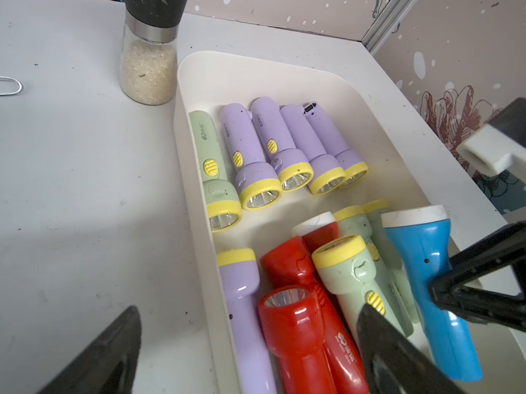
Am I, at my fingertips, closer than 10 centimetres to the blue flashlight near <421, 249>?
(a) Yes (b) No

(b) No

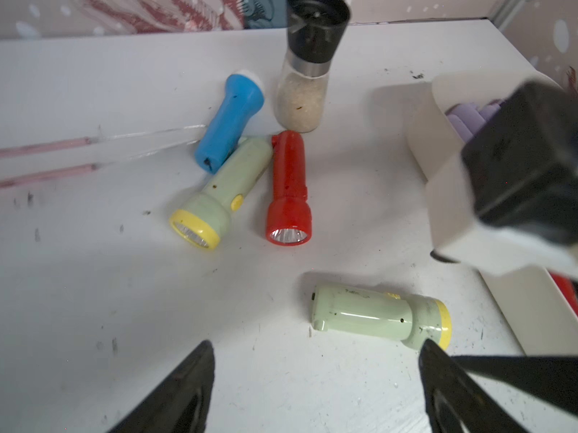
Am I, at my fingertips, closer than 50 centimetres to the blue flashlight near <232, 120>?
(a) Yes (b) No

(a) Yes

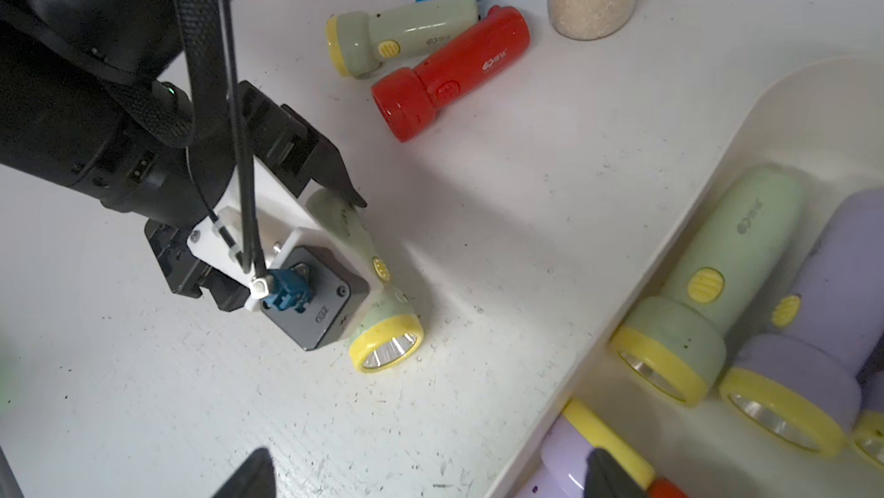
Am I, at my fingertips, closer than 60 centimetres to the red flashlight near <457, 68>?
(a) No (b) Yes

(b) Yes

